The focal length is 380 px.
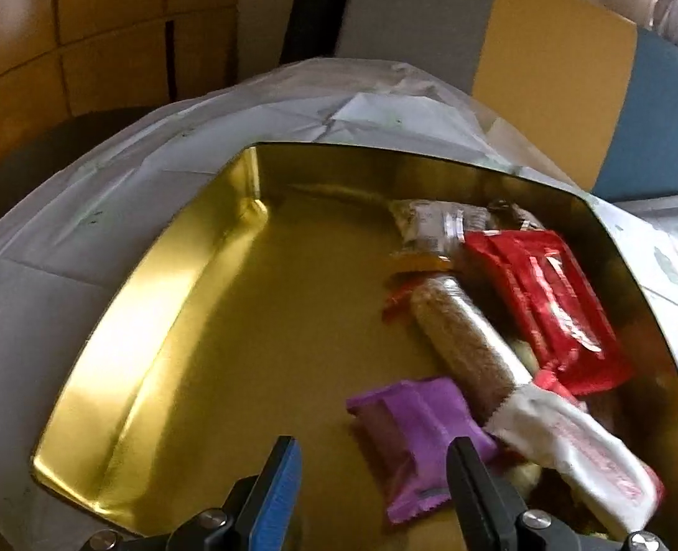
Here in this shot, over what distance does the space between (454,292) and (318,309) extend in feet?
0.258

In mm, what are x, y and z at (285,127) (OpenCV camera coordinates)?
(-67, -181, 439)

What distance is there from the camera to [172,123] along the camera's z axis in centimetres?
47.8

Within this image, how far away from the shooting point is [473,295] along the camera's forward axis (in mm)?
210

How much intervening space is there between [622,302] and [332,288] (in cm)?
18.7

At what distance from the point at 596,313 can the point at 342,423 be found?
15.1cm

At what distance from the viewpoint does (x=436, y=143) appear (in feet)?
1.435

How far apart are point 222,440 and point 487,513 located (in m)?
0.130

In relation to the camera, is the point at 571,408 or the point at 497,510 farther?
the point at 571,408

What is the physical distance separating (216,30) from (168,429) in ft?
4.475

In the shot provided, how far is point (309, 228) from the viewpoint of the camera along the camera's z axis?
28.2cm

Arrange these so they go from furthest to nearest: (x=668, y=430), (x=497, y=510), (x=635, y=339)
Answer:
(x=635, y=339) → (x=668, y=430) → (x=497, y=510)

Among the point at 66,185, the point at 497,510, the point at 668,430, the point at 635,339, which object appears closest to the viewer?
the point at 497,510

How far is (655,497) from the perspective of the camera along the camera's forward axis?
9.3 centimetres

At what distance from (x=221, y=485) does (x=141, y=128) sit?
51.6 centimetres

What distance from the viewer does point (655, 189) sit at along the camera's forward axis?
74.1 cm

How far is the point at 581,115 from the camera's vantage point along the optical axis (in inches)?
29.63

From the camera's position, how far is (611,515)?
0.092 m

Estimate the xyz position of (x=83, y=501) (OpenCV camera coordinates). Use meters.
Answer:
(-0.112, 0.087, 0.114)

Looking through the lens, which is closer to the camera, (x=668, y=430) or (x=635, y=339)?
(x=668, y=430)

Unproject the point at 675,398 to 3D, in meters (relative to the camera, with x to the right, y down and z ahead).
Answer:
(0.167, 0.053, 0.127)

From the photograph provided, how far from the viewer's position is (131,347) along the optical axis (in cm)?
16.7

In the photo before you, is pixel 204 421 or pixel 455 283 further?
pixel 455 283
